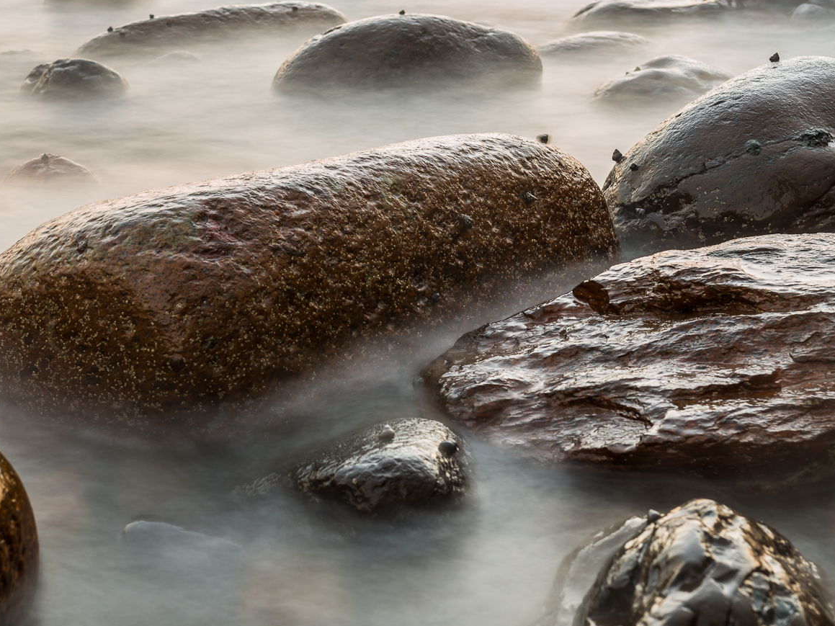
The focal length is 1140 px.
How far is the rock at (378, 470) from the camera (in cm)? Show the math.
Endpoints: (289, 477), (464, 451)
Physical size ~ 36.5 cm
Size in the image = sqrt((464 - 289)**2 + (477 - 451)**2) = 177 px
Distance = focal length * physical size / size in the image = 1140 * 36.5 / 177 = 235.1 cm
